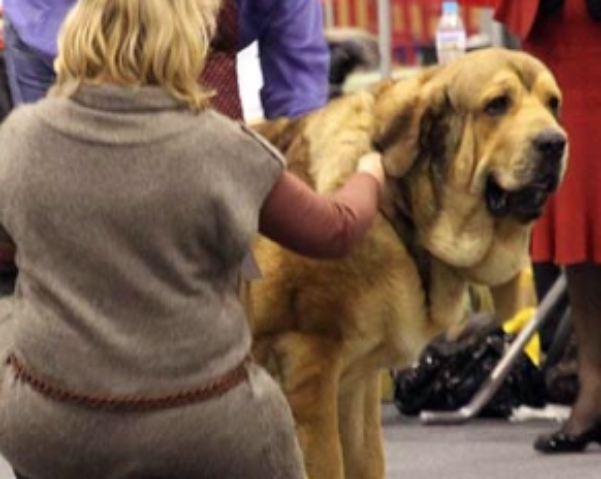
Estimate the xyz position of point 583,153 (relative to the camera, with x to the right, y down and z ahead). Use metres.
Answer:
(0.73, -0.22, 11.46)

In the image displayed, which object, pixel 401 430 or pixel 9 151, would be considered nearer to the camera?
pixel 9 151

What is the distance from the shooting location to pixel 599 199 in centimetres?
1139

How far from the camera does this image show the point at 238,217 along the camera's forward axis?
7955mm

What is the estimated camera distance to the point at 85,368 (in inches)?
316

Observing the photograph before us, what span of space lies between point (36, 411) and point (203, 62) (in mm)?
710

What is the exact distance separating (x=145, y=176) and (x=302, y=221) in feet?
1.16

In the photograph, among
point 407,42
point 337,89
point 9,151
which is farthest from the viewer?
point 407,42

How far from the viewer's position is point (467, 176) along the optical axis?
29.6ft

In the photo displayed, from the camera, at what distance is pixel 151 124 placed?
7.96 meters

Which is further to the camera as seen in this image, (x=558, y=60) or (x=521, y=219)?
(x=558, y=60)

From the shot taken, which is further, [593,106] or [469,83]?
[593,106]

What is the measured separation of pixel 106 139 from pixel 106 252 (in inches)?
8.0

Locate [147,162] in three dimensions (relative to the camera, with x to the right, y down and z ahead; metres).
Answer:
(-0.27, -0.14, 7.95)

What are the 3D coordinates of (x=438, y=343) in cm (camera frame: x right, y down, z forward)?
(40, 30, 1285)

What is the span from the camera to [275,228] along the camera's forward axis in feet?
26.8

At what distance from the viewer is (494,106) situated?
9077mm

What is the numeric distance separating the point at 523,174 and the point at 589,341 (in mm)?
2496

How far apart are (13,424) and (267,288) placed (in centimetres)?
95

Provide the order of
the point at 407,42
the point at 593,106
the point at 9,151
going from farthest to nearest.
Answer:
the point at 407,42 > the point at 593,106 > the point at 9,151

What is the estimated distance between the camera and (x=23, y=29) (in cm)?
907

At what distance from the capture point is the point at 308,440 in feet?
28.5

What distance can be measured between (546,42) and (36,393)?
3.69 metres
